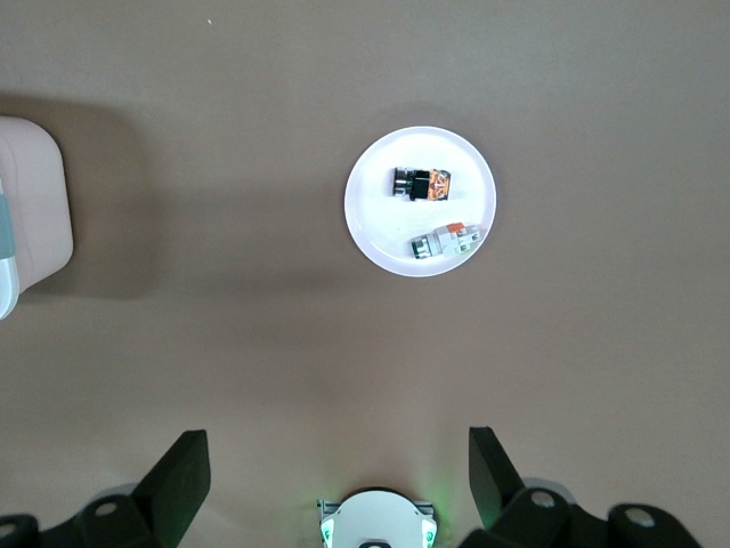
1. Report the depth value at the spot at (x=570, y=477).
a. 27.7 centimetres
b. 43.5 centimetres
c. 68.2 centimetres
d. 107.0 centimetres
c.
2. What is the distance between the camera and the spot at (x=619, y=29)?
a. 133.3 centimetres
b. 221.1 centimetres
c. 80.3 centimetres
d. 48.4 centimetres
d.
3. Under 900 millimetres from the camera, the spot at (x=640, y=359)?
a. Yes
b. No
a.
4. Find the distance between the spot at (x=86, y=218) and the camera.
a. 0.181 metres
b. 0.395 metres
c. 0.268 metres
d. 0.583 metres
d.
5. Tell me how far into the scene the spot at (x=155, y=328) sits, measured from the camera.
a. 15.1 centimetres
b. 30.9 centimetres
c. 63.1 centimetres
c.
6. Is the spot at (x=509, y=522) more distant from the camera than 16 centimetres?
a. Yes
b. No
b.
